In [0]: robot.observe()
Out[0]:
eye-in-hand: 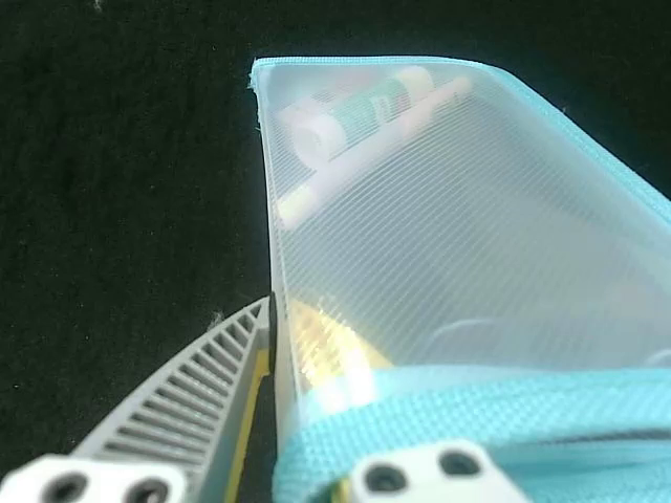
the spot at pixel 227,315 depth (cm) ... 22.9
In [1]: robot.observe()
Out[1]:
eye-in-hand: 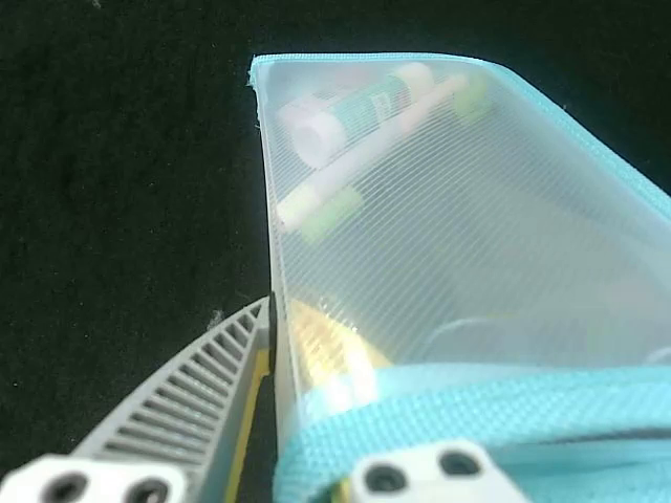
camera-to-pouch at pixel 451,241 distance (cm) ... 21.7
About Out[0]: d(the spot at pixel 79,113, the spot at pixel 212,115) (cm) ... 6.8
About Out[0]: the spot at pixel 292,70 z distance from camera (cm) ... 25.2
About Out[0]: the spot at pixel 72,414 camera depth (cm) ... 22.0
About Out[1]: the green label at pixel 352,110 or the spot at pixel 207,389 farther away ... green label at pixel 352,110
